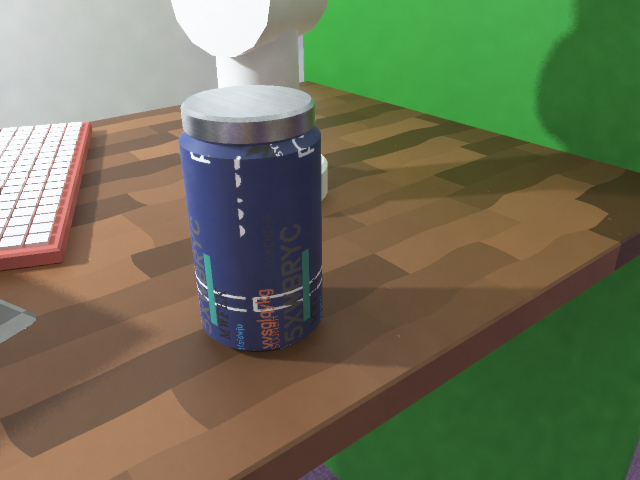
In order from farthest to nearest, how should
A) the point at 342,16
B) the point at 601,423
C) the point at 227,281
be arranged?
1. the point at 342,16
2. the point at 601,423
3. the point at 227,281

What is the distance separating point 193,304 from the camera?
403 mm

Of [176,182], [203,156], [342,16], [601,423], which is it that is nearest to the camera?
[203,156]

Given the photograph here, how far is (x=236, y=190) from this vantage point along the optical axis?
0.983ft

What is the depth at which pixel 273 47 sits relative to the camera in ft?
1.568

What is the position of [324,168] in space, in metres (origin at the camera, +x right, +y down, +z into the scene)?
(0.004, -0.067, 0.544)

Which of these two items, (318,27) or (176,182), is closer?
(176,182)

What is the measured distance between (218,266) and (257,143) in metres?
0.077

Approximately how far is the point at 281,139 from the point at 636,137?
0.471 m

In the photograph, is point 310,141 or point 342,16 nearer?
point 310,141

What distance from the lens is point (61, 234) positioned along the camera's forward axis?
46.9 centimetres

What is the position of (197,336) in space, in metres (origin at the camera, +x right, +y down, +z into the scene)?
(-0.078, 0.062, 0.371)

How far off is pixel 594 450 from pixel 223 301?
65.0 cm

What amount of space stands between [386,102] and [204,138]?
0.623 metres

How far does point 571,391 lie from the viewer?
0.769 meters

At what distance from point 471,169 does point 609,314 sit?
0.254 meters

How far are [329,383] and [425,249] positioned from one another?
0.177m

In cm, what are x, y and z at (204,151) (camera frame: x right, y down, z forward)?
(-5.9, -4.5, 29.8)

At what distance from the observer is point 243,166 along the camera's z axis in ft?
0.963

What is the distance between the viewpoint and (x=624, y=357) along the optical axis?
694 millimetres

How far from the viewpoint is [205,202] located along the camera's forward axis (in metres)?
0.310

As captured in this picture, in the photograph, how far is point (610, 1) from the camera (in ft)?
1.923
